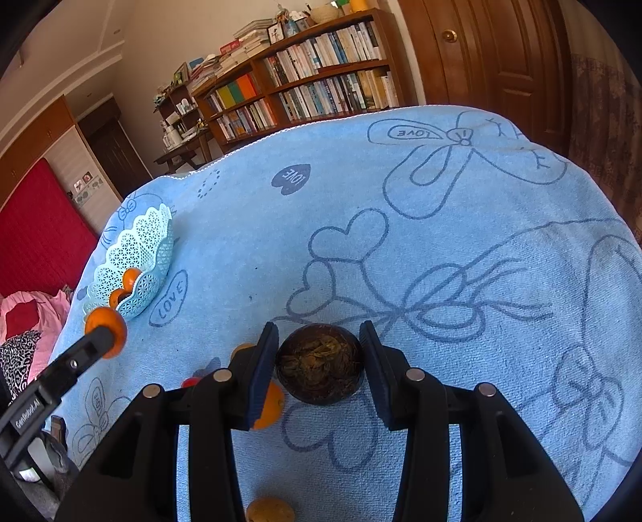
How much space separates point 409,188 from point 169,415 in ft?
0.863

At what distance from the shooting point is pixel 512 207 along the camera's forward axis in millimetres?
175

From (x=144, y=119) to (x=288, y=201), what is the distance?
4311 millimetres

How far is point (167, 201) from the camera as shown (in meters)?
0.462

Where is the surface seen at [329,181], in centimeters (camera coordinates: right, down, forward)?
(1.4, -10.5, 29.8)

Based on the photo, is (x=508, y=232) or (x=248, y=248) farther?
(x=248, y=248)

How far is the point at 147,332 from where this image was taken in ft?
0.760

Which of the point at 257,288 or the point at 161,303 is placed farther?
the point at 161,303

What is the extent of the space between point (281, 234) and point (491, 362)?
22.4 centimetres

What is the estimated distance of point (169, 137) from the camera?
202.6cm

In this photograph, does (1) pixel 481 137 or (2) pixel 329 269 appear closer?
(2) pixel 329 269

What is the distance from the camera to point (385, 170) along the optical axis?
10.77 inches

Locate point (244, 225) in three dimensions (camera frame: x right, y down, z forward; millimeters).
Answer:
(-92, -50, 298)

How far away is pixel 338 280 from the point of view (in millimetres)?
196

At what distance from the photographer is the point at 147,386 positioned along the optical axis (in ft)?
0.208

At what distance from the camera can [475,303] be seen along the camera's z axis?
0.472ft

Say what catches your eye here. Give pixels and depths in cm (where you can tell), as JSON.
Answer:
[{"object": "small yellowish fruit", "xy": [269, 510]}, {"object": "dark brown wrinkled fruit", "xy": [319, 363], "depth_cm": 10.3}]

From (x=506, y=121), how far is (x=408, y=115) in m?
0.173
